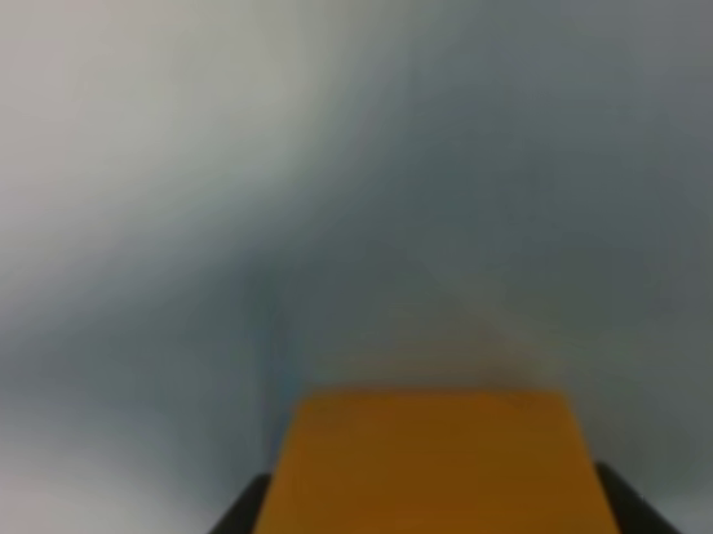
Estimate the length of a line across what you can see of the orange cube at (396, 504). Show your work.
Actual span ~ 4.3 cm
Opposite edges: (262, 504), (609, 504)
Apparent span = 609 - 262 = 347 px
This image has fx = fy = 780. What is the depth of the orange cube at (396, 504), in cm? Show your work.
Distance = focal length * actual span / apparent span = 780 * 4.3 / 347 = 9.7 cm
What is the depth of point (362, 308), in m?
0.11
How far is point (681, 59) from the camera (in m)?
0.10
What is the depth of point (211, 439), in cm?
12.0
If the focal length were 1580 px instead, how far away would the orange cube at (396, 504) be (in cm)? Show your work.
Distance = focal length * actual span / apparent span = 1580 * 4.3 / 347 = 19.6 cm
